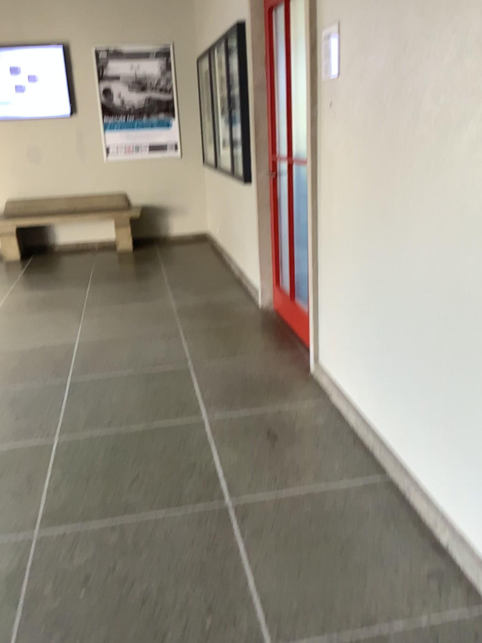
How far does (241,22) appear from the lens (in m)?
4.05

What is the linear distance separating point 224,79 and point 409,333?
11.0 ft

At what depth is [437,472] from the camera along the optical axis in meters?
2.02

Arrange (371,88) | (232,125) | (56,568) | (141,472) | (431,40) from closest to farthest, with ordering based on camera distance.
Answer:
1. (431,40)
2. (56,568)
3. (371,88)
4. (141,472)
5. (232,125)

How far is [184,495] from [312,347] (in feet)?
3.95

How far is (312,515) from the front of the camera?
2.17 meters

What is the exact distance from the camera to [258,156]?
4.04m

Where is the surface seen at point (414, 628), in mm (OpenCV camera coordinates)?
(476, 841, 1677)

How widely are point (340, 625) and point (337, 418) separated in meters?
1.24

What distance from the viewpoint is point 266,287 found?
14.1 ft

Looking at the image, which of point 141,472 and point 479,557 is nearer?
point 479,557

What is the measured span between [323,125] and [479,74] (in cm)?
125

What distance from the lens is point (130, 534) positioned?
2.12m

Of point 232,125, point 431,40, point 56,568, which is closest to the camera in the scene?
point 431,40

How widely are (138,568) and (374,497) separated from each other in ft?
2.90

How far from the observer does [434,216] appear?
1.85m

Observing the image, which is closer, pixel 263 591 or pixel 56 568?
pixel 263 591

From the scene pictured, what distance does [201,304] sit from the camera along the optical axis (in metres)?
4.62

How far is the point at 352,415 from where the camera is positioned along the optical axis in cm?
281

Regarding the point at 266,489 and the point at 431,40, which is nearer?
the point at 431,40

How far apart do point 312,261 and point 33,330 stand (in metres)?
2.23

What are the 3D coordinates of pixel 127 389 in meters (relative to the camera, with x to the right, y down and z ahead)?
(-0.61, 0.37, 3.26)

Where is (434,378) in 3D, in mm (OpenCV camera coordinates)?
(629, 185, 1972)
